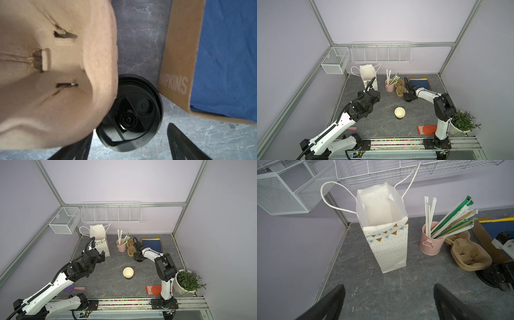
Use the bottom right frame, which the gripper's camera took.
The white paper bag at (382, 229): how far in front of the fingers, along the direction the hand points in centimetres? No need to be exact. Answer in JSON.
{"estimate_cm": 14}
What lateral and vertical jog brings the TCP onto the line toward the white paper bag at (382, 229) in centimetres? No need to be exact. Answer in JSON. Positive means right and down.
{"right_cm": -1, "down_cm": -1}
